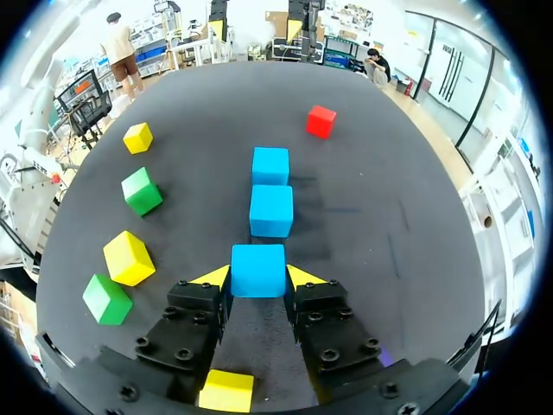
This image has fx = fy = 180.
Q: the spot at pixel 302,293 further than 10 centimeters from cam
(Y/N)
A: N
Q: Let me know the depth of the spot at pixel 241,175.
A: Around 18.2 centimeters
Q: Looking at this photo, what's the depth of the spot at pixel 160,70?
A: Around 285.0 centimeters
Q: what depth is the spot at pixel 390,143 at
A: Around 22.5 centimeters
